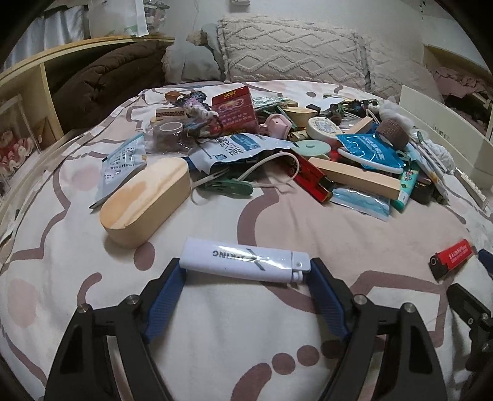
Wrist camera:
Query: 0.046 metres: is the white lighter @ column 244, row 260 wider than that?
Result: no
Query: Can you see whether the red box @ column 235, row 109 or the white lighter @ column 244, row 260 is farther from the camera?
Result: red box
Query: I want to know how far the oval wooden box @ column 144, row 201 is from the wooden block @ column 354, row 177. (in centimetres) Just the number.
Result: 16.7
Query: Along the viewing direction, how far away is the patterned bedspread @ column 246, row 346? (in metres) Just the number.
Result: 0.074
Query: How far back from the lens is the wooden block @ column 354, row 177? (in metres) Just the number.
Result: 0.144
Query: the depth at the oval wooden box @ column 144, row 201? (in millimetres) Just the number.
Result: 113
